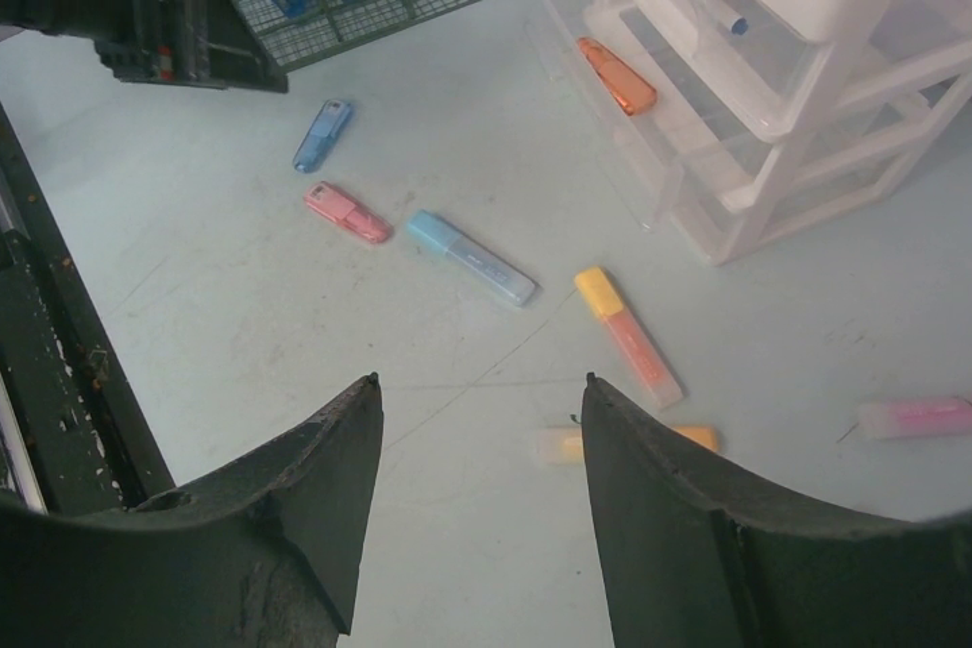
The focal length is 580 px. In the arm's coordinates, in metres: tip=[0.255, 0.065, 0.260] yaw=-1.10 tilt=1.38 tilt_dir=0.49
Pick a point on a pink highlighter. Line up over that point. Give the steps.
Pink highlighter: pixel (324, 199)
Spot straight below the gripper: (513, 535)
Gap right in the picture ≈ -0.155 m
Gap up in the picture ≈ 0.269 m
Picture right, in the arm's axes = (cos(yaw), sin(yaw)) = (cos(-1.10), sin(-1.10)) = (0.454, -0.891)
Picture up, in the arm's axes = (-sin(yaw), cos(yaw)) = (0.891, 0.454)
Move = gap right × picture right + gap up × picture up = -0.155 × (0.454, -0.891) + 0.269 × (0.891, 0.454) = (0.169, 0.260) m
Goal = tip + move = (0.255, 0.065) + (0.169, 0.260) = (0.424, 0.325) m
Distance to move = √(0.169² + 0.260²) = 0.310 m
Lined up already (within 0.02 m)? 0.310 ≥ 0.02, so no
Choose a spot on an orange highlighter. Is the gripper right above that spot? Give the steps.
Orange highlighter: pixel (590, 280)
Spot straight below the gripper: (513, 535)
Gap right in the picture ≈ 0.061 m
Gap up in the picture ≈ 0.177 m
Picture right, in the arm's axes = (cos(yaw), sin(yaw)) = (cos(-1.10), sin(-1.10)) = (0.454, -0.891)
Picture up, in the arm's axes = (-sin(yaw), cos(yaw)) = (0.891, 0.454)
Move = gap right × picture right + gap up × picture up = 0.061 × (0.454, -0.891) + 0.177 × (0.891, 0.454) = (0.185, 0.026) m
Goal = tip + move = (0.255, 0.065) + (0.185, 0.026) = (0.440, 0.091) m
Distance to move = √(0.185² + 0.026²) = 0.187 m
Lined up (within 0.02 m)? 0.187 ≥ 0.02, so no
